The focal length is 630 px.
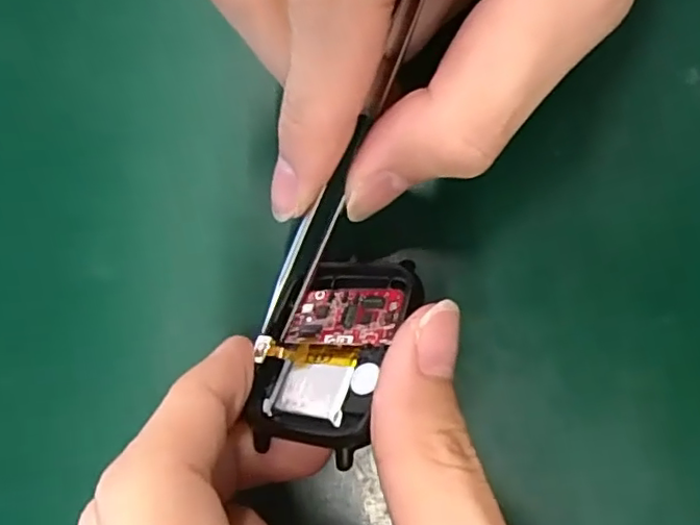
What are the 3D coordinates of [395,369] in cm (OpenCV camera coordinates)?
(0.9, 2.1, 12.1)

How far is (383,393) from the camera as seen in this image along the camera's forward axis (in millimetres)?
120

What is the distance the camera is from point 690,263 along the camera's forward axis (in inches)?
6.37

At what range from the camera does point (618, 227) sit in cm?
16.3

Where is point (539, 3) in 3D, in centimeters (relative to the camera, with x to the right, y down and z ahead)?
(3.5, -4.8, 11.7)

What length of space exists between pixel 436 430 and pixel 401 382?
1.1cm

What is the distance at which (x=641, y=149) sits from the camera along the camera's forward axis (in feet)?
0.54

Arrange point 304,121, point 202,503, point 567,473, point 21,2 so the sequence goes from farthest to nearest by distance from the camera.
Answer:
point 21,2 → point 567,473 → point 304,121 → point 202,503

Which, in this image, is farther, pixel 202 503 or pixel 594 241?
pixel 594 241

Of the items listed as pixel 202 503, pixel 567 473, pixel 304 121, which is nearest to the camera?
pixel 202 503

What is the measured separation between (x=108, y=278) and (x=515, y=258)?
16.5cm

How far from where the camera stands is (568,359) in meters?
0.15

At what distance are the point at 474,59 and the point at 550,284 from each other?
6.5cm

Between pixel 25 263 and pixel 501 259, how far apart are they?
18.2 cm

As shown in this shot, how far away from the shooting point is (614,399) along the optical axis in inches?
6.01

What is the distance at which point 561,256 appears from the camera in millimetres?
162

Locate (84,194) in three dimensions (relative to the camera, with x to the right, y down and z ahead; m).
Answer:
(-0.105, -0.027, 0.247)

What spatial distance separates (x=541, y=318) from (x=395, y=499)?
68 mm

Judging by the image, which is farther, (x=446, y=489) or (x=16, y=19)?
(x=16, y=19)

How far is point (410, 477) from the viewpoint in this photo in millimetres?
112

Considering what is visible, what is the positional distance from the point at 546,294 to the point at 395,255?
0.130 ft

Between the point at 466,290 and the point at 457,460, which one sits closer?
the point at 457,460

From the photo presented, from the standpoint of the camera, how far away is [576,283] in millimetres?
161
